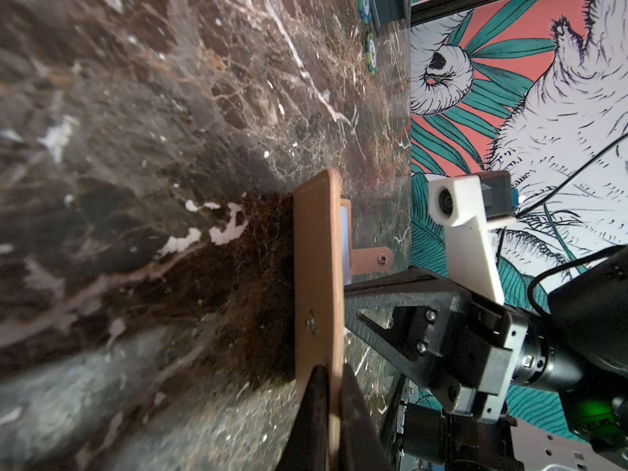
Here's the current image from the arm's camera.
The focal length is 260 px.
Assess if the surface at (458, 108) is at a larger distance from the camera than the surface at (266, 39).

yes

Tell me if the surface at (15, 301) is beyond 11 centimetres from the camera.

no

How much distance separates the camera from the surface at (22, 41) in cm?

6.0 centimetres

In terms of distance from the camera, by what margin does the surface at (283, 280) exceed the surface at (160, 249) in cm?

5.9 centimetres

How far away does the surface at (123, 134) sit from the point where this was shot in cm?

7.7 centimetres

How far would I have to move to get from the surface at (123, 134) to the surface at (22, 41) in a straight line in cm?

2.3 centimetres

Measure how far the surface at (283, 280) and the surface at (458, 108) are from each other. Use cm.

66.6 centimetres

